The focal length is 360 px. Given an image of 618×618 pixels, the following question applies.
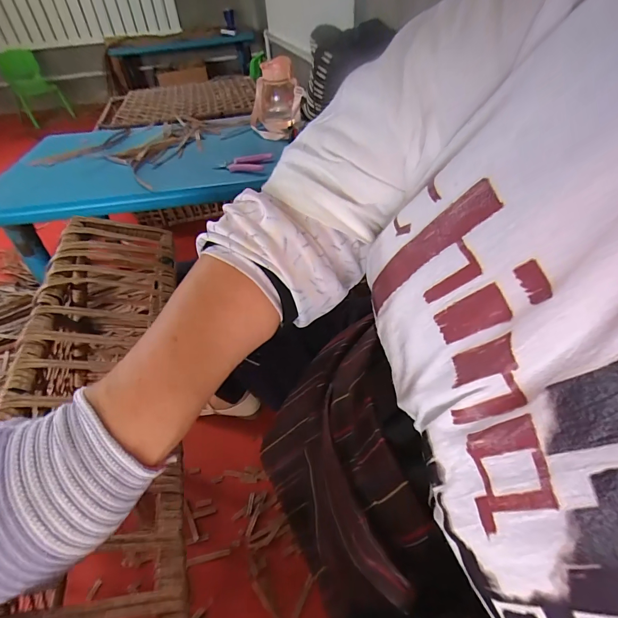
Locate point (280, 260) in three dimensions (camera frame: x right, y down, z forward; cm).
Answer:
(-1.8, -3.0, 22.4)

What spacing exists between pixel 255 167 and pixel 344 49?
1.110 ft

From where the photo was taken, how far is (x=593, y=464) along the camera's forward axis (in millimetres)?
131

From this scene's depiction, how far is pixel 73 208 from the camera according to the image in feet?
2.710

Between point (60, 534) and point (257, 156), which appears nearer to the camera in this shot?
point (60, 534)

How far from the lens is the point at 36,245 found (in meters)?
0.946

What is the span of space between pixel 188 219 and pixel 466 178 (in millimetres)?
1629

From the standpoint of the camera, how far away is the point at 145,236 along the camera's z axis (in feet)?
1.689

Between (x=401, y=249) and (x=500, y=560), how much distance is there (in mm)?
154

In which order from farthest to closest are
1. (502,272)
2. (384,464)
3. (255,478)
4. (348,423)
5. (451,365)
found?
(255,478) > (348,423) > (384,464) > (451,365) > (502,272)

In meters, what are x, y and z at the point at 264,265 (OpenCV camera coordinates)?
(-0.028, -0.027, 0.223)

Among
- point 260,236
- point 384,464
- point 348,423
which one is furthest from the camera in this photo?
point 348,423

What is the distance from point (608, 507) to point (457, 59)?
0.668 feet

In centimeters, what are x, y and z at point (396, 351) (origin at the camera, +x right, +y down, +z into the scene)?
(5.4, 2.7, 22.6)

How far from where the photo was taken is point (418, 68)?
0.195 metres

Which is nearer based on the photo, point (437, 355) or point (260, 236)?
point (437, 355)

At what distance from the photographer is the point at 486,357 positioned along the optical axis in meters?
0.171

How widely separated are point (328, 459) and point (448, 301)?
254 mm

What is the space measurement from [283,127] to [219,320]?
3.119 feet

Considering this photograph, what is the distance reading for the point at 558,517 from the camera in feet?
0.434

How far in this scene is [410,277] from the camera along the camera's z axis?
20.4 cm

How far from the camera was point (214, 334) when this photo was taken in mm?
214

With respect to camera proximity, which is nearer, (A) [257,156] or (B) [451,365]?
(B) [451,365]
